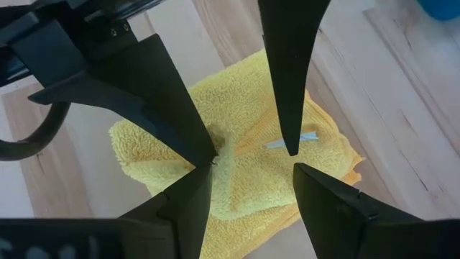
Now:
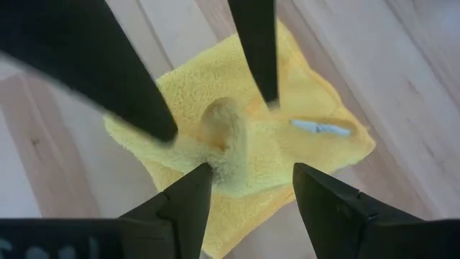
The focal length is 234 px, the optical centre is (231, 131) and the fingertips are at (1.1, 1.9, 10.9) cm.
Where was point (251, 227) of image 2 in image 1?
[248, 251]
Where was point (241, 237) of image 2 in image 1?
out of view
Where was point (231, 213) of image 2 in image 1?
[228, 235]
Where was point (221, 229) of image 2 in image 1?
[218, 251]
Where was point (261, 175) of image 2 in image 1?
[250, 198]
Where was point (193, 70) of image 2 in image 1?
[199, 93]
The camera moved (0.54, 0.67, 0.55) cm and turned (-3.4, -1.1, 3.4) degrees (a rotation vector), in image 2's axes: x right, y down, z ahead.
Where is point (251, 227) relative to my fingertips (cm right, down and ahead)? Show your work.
In image 1: (248, 251)
Lens distortion: small
Corrected for the turn = (248, 251) rotated by (3.4, 1.1, -3.4) degrees = (258, 233)
Shift in x = 258 - 251 = 7 px, too small to triangulate
Estimated depth ≈ 16.9 cm
Right of the camera = (x - centre x) × depth / focal length = (251 - 231) × 16.9 / 234 = 1.4 cm
Down from the camera = (y - centre y) × depth / focal length = (227 - 131) × 16.9 / 234 = 6.9 cm
Offset = (right, down, depth) - fingertips = (1.4, 6.9, 16.9) - (1.1, 1.9, 10.9) = (0.3, 5.0, 6.0) cm
If I closed now, would that point be between the fingertips? no
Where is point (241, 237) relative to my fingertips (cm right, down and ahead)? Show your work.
In image 1: out of view, so can't triangulate
Estimated depth ≈ 16.7 cm
Right of the camera = (x - centre x) × depth / focal length = (241 - 231) × 16.7 / 234 = 0.7 cm
Down from the camera = (y - centre y) × depth / focal length = (237 - 131) × 16.7 / 234 = 7.6 cm
Offset = (right, down, depth) - fingertips = (0.7, 7.6, 16.7) - (1.1, 1.9, 10.9) = (-0.4, 5.7, 5.8) cm
If I closed now, would that point be between the fingertips? no
